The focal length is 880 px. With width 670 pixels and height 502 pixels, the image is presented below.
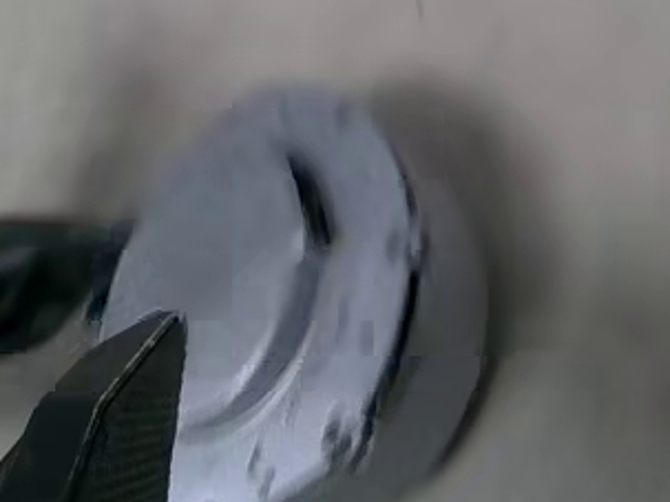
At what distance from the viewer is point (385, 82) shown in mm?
188

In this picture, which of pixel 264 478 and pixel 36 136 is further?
pixel 36 136

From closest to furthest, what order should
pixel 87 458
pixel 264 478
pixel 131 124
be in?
1. pixel 87 458
2. pixel 264 478
3. pixel 131 124

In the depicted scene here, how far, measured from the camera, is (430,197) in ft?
0.459

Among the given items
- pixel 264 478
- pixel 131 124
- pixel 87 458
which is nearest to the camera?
pixel 87 458

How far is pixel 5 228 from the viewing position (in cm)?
18.1

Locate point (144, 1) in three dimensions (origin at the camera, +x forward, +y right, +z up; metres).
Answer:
(0.261, -0.057, 0.075)

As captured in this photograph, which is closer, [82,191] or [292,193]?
[292,193]

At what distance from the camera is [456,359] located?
0.458ft

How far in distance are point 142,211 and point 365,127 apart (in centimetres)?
5.2

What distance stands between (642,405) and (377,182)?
0.053 m

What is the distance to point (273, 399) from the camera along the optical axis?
0.135 meters

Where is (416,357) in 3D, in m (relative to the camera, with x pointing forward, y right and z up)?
(0.130, 0.012, -0.016)

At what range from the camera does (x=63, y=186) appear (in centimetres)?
25.8

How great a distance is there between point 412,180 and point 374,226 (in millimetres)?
10

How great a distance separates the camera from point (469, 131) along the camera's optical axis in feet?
0.555

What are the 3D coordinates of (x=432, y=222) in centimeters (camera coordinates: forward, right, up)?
(13.6, 1.5, 0.5)

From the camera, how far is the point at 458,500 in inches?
5.74

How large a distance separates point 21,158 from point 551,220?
190mm

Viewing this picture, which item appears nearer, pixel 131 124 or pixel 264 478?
pixel 264 478

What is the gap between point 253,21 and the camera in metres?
0.222

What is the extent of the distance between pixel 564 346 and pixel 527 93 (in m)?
0.049

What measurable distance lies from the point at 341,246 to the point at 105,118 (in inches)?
5.55
